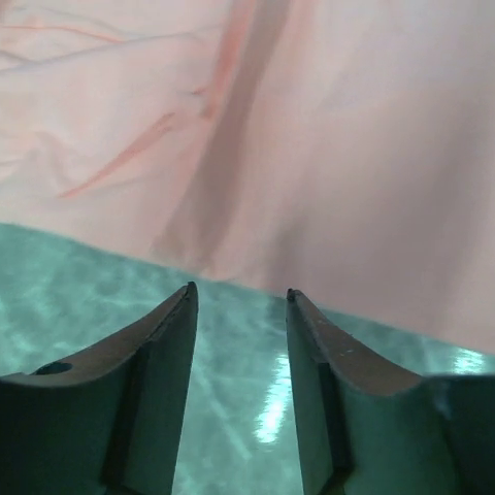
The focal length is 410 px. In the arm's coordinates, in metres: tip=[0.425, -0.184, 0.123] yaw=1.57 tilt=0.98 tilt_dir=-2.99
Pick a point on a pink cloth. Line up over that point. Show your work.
Pink cloth: pixel (358, 154)
Where the gripper would land: (288, 291)
Gap right in the image ≈ 0.044 m
Gap up in the image ≈ 0.085 m
Image right, in the arm's axes = (cos(yaw), sin(yaw)) = (cos(1.57), sin(1.57)) = (0.001, 1.000)
Image up, in the arm's axes = (-sin(yaw), cos(yaw)) = (-1.000, 0.001)
Move = gap right * image right + gap up * image up = 0.044 * (0.001, 1.000) + 0.085 * (-1.000, 0.001) = (-0.085, 0.044) m
New position = tip + move = (0.425, -0.184) + (-0.085, 0.044) = (0.340, -0.140) m
Length of the move = sqrt((-0.085)^2 + 0.044^2) = 0.096 m
Lined up already (within 0.02 m)? 0.096 >= 0.02, so no
